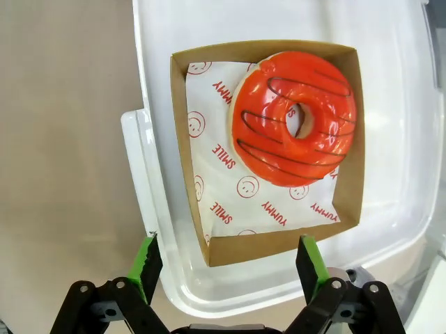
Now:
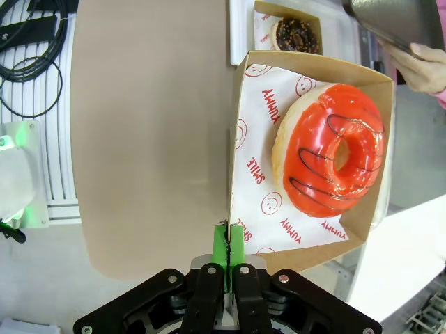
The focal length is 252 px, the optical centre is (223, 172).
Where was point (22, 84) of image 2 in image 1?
out of view
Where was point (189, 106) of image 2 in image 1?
[47, 91]
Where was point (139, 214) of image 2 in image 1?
[30, 284]
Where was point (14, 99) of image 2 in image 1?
out of view
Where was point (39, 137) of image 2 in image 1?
out of view
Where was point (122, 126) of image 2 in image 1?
out of view
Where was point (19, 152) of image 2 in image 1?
out of view
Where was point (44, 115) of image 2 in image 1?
out of view
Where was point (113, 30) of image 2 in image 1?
out of view
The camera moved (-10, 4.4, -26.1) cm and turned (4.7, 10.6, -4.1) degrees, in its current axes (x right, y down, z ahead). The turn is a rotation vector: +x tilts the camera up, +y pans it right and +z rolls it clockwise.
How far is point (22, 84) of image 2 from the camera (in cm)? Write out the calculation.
Match in image 1: out of view, so can't triangulate
Estimated depth ≈ 39.3 cm
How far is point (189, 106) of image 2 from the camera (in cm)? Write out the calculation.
Match in image 1: (47, 91)
Lens distortion: too large to triangulate
Estimated depth ≈ 39.0 cm
